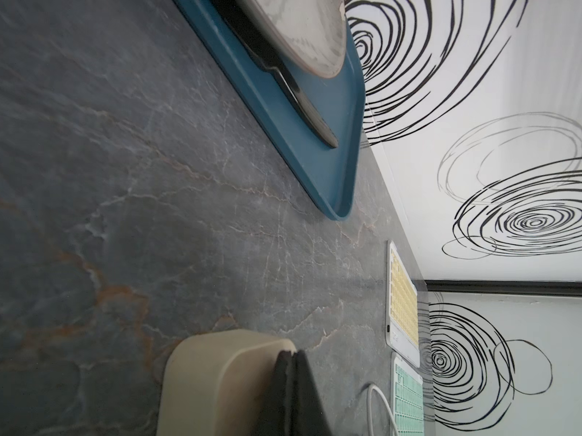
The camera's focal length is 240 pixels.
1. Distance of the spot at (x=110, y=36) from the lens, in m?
About 0.085 meters
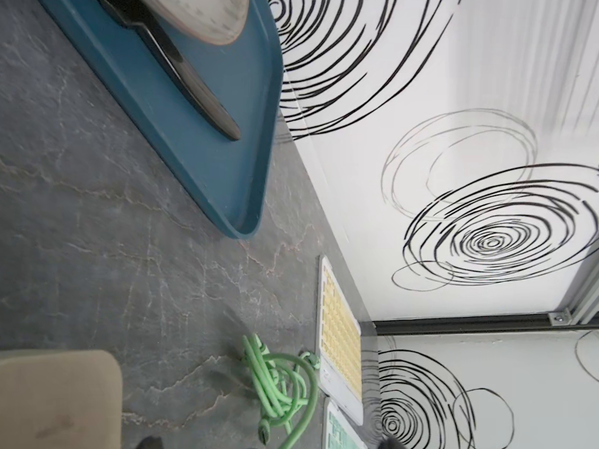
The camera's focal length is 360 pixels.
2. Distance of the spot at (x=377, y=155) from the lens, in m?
About 0.487 meters
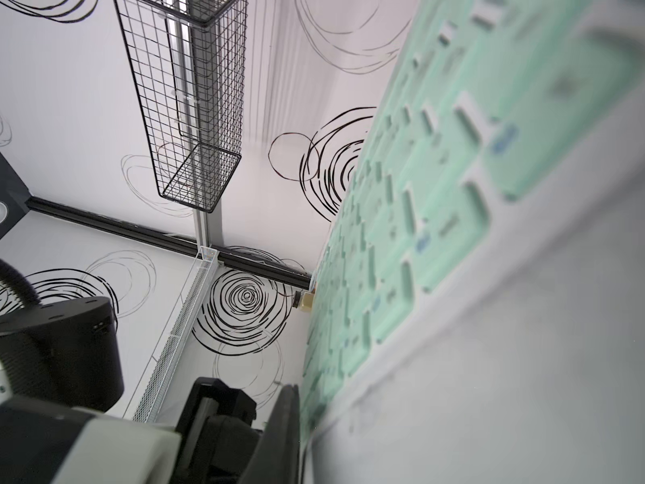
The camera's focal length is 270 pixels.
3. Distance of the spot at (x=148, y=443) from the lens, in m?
About 0.074 meters
